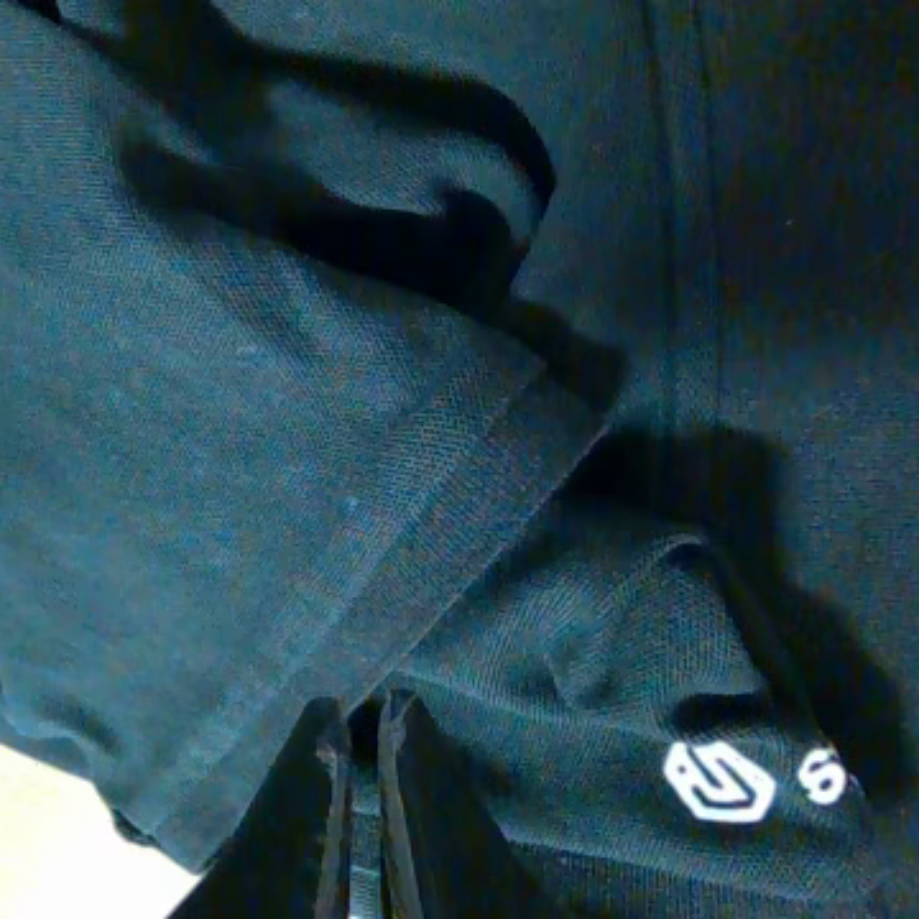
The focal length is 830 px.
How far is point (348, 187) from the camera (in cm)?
14.9
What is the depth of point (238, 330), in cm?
13.6
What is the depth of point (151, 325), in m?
0.142
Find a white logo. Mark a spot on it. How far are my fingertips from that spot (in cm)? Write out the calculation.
Where the fingertips would meet: pixel (355, 759), depth ≈ 9.5 cm
White logo: pixel (726, 787), depth ≈ 13.9 cm
Forward = object depth − fingertip depth = 13.9 − 9.5 = 4.4 cm
Right of the fingertips ≈ 6.2 cm
Down from the fingertips ≈ 2.1 cm
Distance = √(forward² + right² + down²) = √(4.4² + 6.2² + 2.1²) = 7.9 cm
